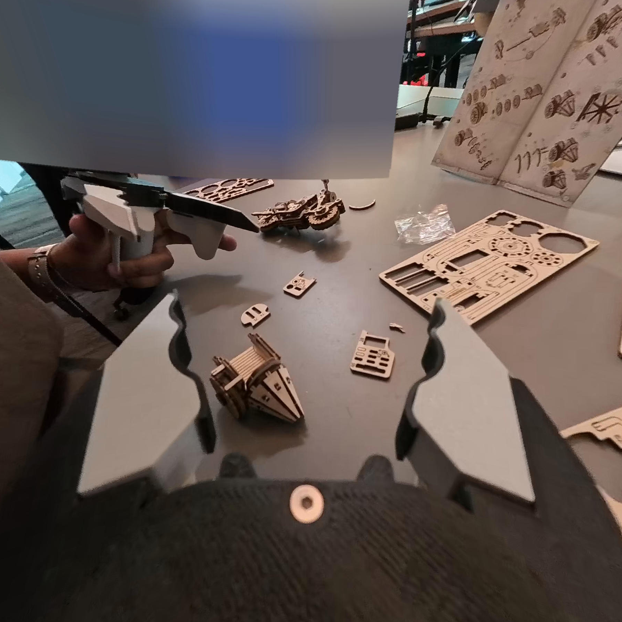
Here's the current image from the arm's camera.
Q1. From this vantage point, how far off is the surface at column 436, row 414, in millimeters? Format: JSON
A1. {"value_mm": 70}

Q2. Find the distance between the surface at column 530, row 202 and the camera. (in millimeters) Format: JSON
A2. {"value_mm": 304}

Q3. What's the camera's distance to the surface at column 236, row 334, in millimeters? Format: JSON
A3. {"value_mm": 249}

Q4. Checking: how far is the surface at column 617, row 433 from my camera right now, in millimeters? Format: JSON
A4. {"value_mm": 146}

